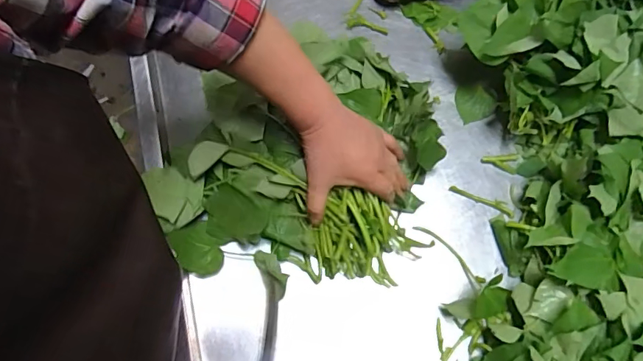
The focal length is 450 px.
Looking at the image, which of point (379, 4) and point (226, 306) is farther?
point (226, 306)

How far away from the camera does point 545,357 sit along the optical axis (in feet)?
1.39

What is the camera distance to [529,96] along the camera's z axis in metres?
0.51

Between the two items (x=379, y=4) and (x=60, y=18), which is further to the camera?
(x=379, y=4)

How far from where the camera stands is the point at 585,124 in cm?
51.9

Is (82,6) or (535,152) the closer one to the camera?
(82,6)

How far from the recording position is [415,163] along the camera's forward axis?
0.52m

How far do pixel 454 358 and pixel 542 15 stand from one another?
40.7cm

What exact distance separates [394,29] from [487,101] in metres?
0.16

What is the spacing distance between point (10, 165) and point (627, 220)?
54.4cm

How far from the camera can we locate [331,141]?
43.7cm

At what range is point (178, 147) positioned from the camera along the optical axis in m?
0.54

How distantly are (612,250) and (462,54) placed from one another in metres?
0.29

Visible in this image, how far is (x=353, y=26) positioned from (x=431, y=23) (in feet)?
0.35

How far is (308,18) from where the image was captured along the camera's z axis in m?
0.61

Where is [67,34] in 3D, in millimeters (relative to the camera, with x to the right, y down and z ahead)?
(-159, -91, 286)

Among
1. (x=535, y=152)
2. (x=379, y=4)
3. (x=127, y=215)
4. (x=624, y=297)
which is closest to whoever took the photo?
(x=127, y=215)

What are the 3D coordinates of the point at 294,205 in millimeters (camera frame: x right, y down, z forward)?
(-29, 28, 503)

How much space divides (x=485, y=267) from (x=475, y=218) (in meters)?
0.06

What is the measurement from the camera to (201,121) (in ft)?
1.86

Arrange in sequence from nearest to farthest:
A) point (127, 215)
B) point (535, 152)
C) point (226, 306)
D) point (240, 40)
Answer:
point (127, 215) < point (240, 40) < point (535, 152) < point (226, 306)

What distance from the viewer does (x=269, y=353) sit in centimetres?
46.9

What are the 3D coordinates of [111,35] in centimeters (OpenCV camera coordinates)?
(-14.5, -10.0, 31.5)
